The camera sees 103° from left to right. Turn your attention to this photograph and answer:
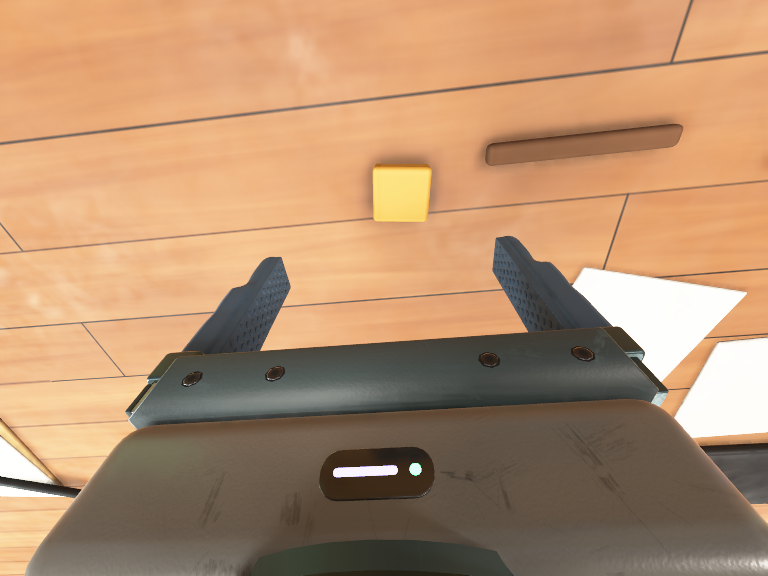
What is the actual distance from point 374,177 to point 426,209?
0.056 meters

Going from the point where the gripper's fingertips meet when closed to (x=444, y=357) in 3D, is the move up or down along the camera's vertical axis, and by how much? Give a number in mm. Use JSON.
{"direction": "down", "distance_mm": 30}

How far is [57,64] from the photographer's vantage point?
24.2 centimetres

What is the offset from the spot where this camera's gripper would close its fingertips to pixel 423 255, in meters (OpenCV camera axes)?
(0.041, -0.022, 0.167)

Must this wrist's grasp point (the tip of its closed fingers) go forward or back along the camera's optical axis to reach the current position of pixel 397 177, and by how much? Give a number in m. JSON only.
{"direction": "forward", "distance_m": 0.104}

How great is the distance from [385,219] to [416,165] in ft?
0.179

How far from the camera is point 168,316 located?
0.378 m

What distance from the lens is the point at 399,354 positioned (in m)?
0.074

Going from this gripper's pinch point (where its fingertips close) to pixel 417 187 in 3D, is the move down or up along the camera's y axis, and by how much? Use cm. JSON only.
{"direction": "up", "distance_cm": 7.6}

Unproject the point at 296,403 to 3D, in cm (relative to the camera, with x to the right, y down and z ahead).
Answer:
(-1.9, 2.5, 6.5)

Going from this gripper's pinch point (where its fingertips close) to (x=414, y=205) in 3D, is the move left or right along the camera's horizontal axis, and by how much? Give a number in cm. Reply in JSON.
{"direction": "right", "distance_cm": 2.6}

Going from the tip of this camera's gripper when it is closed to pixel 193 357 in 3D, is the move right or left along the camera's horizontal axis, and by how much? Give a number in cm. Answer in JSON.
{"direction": "left", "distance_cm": 5.3}

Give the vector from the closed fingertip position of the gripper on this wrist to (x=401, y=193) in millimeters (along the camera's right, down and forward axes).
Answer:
(14, -72, 111)

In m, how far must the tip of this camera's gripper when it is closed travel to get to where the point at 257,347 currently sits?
0.076

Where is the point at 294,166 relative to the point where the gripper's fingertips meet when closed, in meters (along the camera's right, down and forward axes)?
(-0.085, -0.099, 0.118)

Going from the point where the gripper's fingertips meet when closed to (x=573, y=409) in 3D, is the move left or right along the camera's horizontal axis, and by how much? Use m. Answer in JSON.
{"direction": "right", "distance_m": 0.033}

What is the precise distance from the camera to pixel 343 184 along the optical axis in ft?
0.952

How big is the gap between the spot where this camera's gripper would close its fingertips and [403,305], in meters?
0.207

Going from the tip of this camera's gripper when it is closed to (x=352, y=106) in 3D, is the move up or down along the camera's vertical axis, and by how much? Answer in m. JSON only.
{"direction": "up", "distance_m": 0.139}

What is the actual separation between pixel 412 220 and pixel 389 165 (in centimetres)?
5.3
